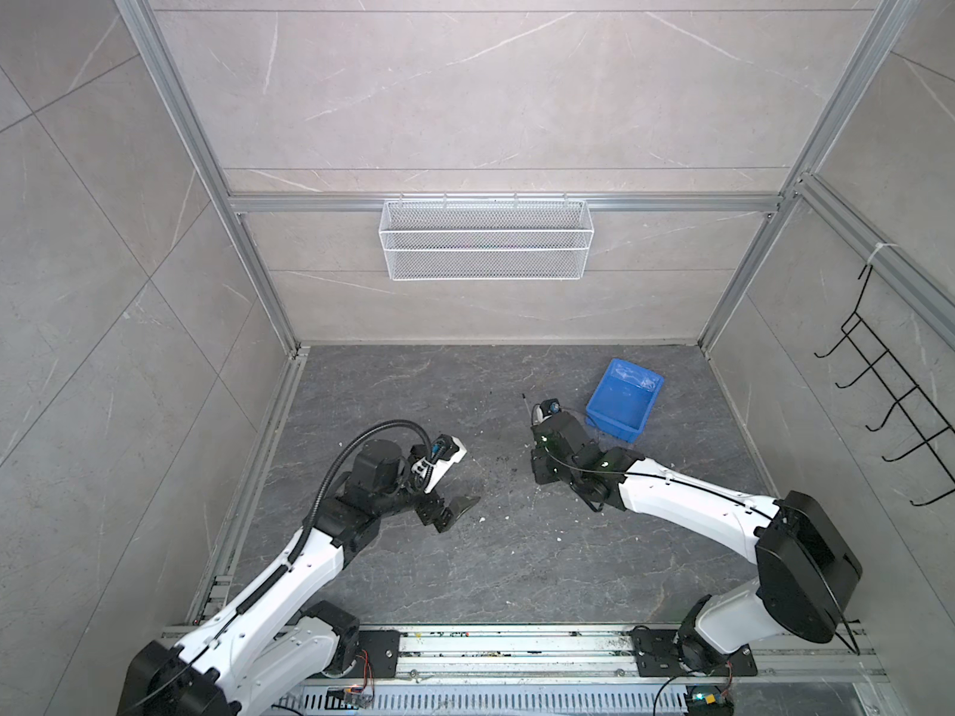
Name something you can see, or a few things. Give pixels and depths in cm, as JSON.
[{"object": "white wire mesh basket", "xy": [415, 247], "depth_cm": 90.1}]
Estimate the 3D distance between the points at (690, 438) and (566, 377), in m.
0.334
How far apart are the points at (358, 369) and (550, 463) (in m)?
0.639
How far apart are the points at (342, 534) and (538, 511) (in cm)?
48.2
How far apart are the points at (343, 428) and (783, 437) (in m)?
1.021
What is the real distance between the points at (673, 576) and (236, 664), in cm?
74.4
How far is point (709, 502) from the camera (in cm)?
50.9
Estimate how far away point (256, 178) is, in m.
0.915
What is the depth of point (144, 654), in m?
0.408
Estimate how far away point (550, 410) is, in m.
0.778
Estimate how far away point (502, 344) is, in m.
1.241
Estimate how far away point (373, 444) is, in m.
0.628
